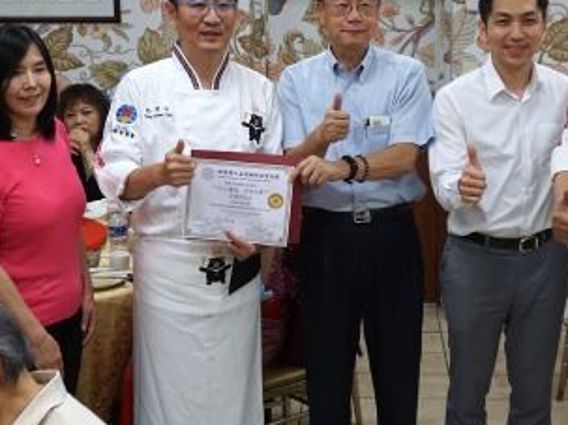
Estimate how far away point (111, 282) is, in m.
2.838
